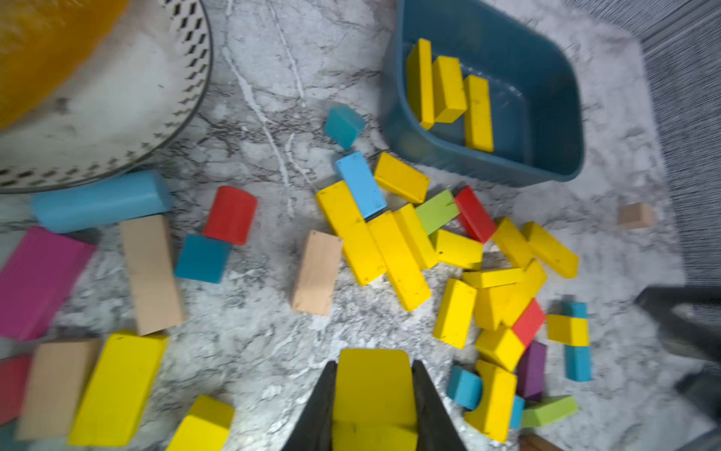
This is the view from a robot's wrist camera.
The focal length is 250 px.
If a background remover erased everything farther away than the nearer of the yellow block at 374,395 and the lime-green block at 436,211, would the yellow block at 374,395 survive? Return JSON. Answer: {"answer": "yes"}
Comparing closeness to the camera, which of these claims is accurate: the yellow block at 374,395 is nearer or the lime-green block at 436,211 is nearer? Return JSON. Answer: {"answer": "the yellow block is nearer"}
